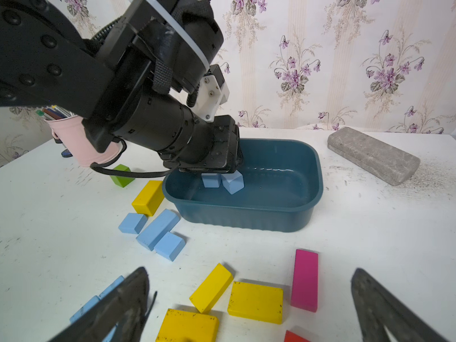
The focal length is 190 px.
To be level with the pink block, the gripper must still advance 9.9 cm.
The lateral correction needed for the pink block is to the right.
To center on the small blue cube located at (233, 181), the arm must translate left.
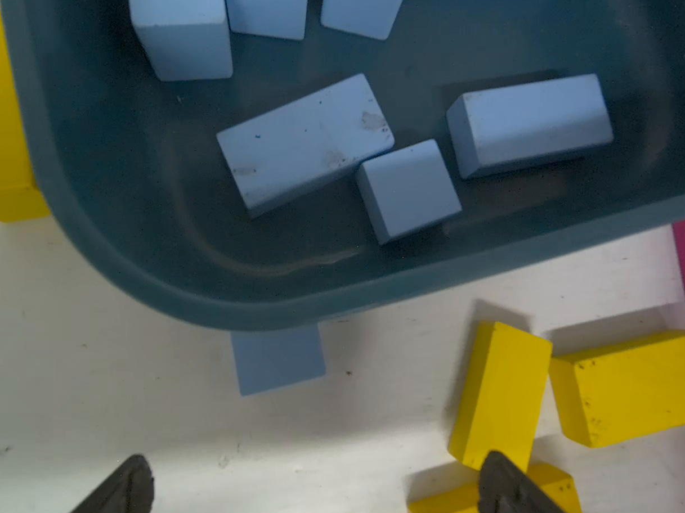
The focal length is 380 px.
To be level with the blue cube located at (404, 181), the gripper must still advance 7.5 cm.
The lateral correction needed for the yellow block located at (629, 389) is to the right.
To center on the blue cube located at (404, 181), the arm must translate right.
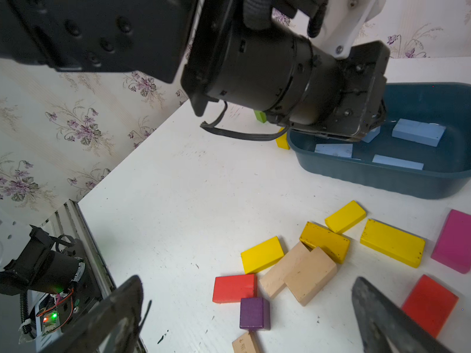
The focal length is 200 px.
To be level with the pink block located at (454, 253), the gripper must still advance 9.6 cm.
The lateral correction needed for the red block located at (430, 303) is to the right.
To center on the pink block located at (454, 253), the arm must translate right.
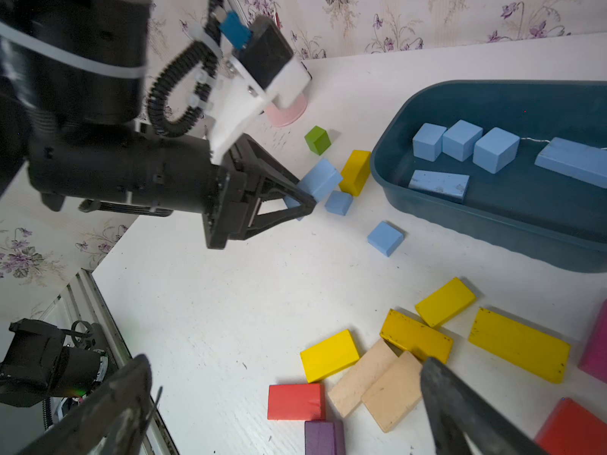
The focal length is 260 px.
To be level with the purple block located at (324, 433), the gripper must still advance 6.5 cm.
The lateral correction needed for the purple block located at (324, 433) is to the right.
